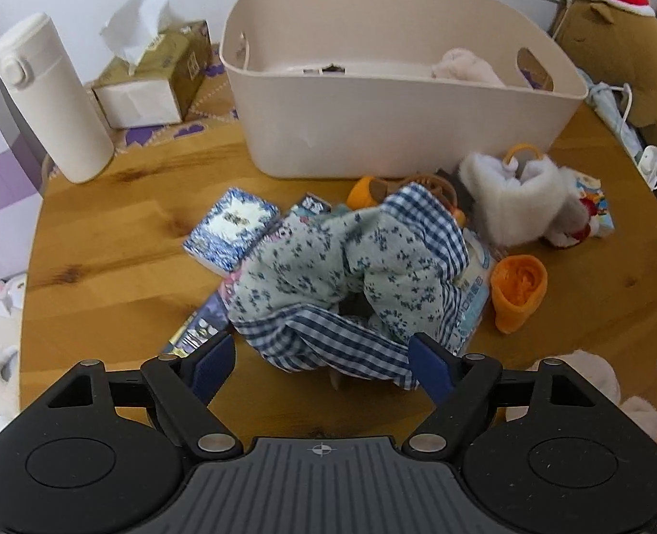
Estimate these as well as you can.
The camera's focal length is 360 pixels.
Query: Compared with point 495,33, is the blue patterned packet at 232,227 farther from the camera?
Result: No
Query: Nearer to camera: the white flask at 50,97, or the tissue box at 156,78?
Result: The white flask
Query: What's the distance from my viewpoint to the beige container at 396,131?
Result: 0.234 metres
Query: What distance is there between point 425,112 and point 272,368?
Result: 0.200 metres
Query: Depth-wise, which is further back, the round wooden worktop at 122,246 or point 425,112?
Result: The round wooden worktop at 122,246
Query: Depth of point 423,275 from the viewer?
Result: 0.170 metres
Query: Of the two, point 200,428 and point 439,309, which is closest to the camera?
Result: Point 200,428
